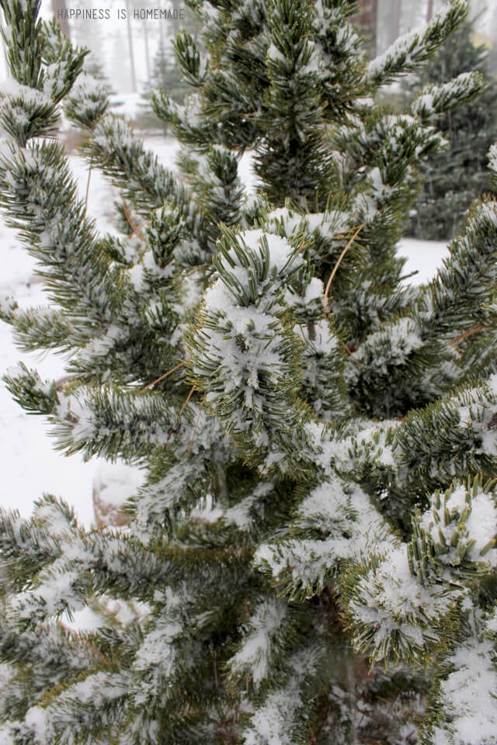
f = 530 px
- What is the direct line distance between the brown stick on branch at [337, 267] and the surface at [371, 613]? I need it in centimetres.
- Approximately 45.3 centimetres.
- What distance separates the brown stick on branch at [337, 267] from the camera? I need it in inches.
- Approximately 29.5 inches.
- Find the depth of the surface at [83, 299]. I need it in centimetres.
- Approximately 73.8 centimetres.
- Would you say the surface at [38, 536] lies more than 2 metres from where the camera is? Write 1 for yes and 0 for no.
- 0
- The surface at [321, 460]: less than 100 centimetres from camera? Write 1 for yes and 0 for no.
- 1
